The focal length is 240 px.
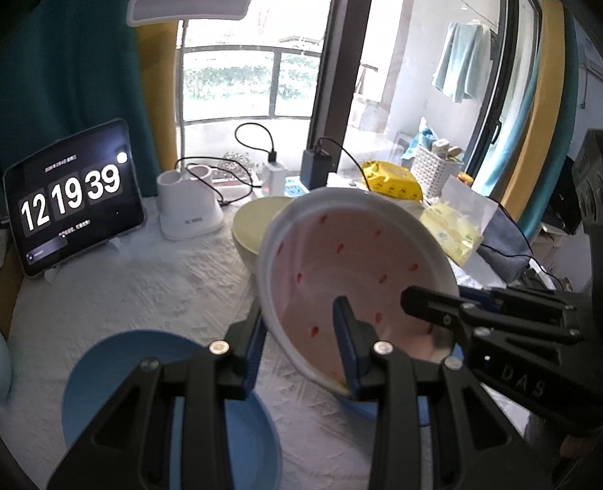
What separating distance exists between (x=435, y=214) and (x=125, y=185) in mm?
516

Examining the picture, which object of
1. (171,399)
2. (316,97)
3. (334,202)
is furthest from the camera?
(316,97)

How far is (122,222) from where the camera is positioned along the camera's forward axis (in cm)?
28.1

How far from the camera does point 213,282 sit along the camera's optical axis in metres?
0.274

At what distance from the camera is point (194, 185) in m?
0.321

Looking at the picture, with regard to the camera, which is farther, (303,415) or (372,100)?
(372,100)

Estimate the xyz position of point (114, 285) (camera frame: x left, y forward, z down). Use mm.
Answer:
(241, 233, 52)

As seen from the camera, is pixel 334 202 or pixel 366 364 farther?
pixel 334 202

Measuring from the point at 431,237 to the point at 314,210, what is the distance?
0.260 feet

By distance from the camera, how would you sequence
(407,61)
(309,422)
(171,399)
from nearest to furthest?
(171,399), (309,422), (407,61)

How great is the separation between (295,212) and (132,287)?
247 mm

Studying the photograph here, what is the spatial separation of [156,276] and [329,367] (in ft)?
0.806

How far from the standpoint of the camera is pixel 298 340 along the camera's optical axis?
131 millimetres

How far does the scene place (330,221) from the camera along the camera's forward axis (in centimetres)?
15.1

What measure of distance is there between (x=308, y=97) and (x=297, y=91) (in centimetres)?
11.4

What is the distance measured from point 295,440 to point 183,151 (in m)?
0.387

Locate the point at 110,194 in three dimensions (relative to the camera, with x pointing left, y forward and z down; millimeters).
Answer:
(283, 260, -74)

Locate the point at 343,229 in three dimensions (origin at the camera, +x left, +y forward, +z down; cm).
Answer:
(-2.8, 15.8, -1.1)

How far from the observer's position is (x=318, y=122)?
52.6 centimetres

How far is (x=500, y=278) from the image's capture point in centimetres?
33.9

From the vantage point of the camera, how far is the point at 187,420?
0.146 feet

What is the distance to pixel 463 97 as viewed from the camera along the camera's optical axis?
116.6 centimetres

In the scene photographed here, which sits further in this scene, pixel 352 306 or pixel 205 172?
pixel 205 172
